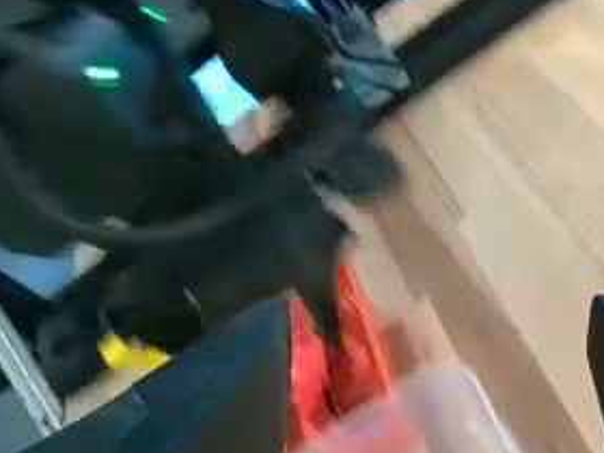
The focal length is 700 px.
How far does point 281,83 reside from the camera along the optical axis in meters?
0.629

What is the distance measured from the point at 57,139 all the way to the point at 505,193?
0.376 metres

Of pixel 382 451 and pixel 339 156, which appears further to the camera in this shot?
pixel 382 451

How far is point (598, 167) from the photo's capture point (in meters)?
0.482

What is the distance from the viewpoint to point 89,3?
0.264 metres

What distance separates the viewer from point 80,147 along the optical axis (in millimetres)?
223

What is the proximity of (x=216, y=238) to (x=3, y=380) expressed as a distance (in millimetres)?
591

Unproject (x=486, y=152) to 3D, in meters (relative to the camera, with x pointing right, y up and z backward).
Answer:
(0.152, 0.061, -0.560)

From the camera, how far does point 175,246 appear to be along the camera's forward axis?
0.911 feet

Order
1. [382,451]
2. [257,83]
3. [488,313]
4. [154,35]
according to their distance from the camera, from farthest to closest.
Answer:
[257,83], [488,313], [382,451], [154,35]

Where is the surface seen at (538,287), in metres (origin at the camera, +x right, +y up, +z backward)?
(0.157, -0.041, -0.453)

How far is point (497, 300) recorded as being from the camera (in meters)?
0.467

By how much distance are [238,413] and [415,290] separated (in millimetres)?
451

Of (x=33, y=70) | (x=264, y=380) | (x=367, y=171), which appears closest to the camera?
(x=264, y=380)

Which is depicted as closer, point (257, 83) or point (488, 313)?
point (488, 313)

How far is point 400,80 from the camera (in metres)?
0.657

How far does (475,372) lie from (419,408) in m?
0.069

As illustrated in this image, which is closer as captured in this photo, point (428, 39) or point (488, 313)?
point (488, 313)

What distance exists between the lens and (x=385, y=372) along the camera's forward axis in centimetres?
46.8

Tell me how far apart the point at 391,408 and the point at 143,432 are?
1.084ft

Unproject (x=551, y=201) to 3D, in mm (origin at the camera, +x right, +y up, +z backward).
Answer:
(180, 18, -489)

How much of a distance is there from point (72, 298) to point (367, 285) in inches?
14.01

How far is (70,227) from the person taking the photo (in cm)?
23.6
